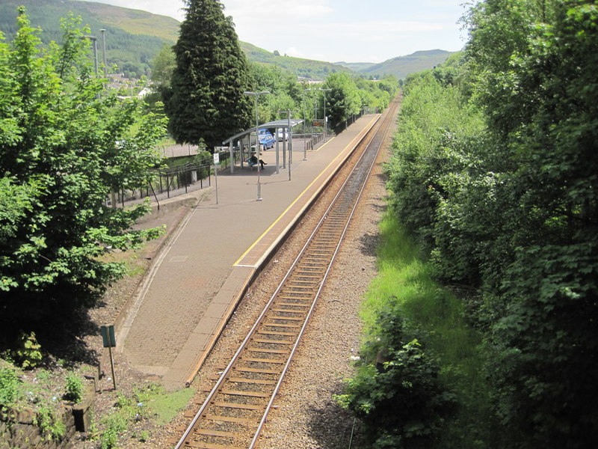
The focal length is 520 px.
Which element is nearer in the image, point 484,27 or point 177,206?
point 484,27

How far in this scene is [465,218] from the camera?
10570 mm

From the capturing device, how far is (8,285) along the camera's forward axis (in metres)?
10.1

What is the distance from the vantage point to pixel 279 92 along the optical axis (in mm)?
78188

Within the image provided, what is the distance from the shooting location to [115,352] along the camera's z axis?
42.1ft

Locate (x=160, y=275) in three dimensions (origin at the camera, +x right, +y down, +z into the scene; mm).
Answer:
(-4615, 1704, 17375)

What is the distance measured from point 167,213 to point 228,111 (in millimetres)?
16595

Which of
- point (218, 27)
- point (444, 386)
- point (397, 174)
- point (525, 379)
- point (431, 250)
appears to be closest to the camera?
point (525, 379)

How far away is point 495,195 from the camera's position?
8.88m

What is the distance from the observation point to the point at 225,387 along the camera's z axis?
1136 cm

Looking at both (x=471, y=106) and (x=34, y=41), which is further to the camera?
(x=471, y=106)

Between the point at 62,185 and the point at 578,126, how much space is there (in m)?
9.80

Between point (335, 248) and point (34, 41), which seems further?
point (335, 248)

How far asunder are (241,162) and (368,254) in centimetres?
1971

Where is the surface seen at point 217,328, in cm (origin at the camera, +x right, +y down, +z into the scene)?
(-214, 273, 1367)

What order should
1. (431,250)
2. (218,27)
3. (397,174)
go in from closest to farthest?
1. (431,250)
2. (397,174)
3. (218,27)

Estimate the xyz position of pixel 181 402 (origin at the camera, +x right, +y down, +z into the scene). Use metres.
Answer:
(-2.42, 3.67, 10.75)

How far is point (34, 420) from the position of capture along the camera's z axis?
848cm

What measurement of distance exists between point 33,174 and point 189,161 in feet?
87.7

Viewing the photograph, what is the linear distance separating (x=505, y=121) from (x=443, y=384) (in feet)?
17.3

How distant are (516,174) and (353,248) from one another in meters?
13.5

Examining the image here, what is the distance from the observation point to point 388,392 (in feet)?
30.5

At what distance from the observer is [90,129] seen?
12.1 meters
